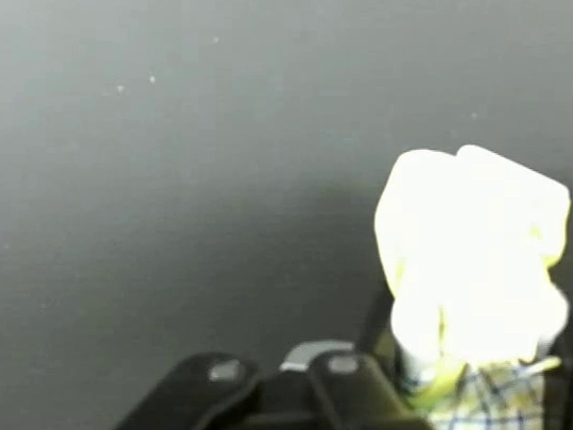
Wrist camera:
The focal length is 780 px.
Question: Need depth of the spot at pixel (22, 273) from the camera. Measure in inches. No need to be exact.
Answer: 9 inches

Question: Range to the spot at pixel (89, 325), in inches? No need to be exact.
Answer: 9 inches

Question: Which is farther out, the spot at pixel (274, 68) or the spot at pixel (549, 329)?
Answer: the spot at pixel (274, 68)

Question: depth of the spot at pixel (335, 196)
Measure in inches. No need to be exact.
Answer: 8 inches

